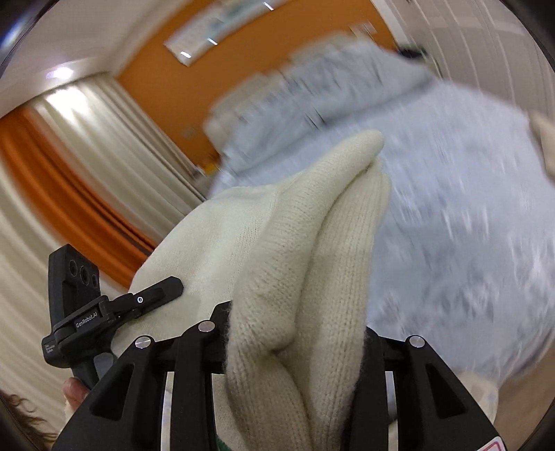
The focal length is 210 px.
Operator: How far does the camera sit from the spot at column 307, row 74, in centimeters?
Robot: about 133.7 cm
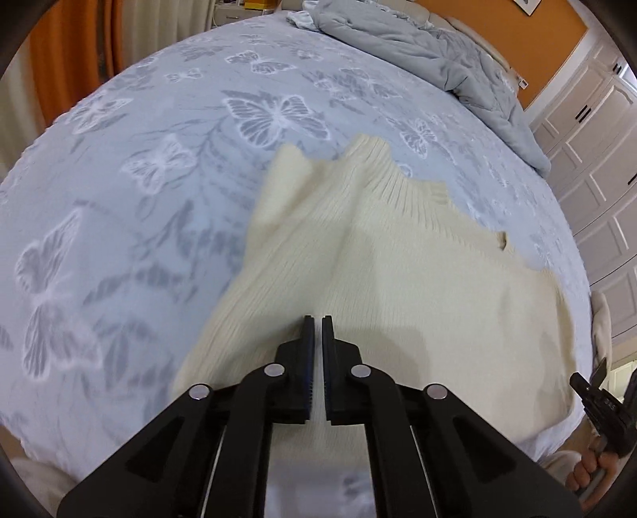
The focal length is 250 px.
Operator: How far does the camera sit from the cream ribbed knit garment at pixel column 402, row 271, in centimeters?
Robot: about 18.0 cm
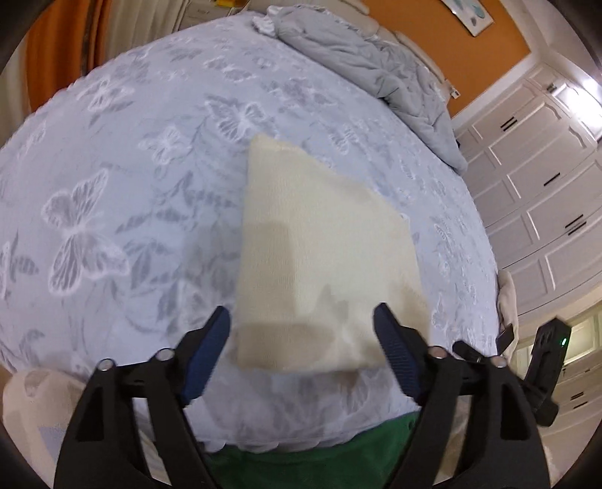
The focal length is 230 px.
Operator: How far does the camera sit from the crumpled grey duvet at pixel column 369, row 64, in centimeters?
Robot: about 89.2 cm
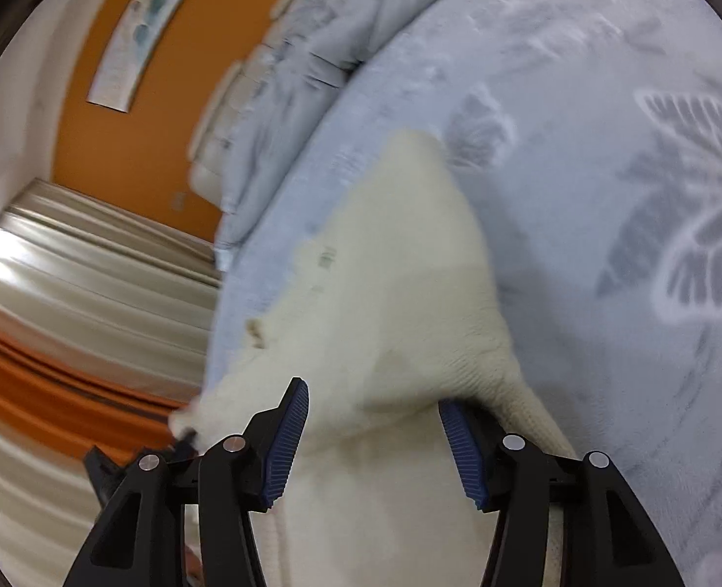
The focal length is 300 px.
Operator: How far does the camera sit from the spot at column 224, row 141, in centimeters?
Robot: about 133.8 cm
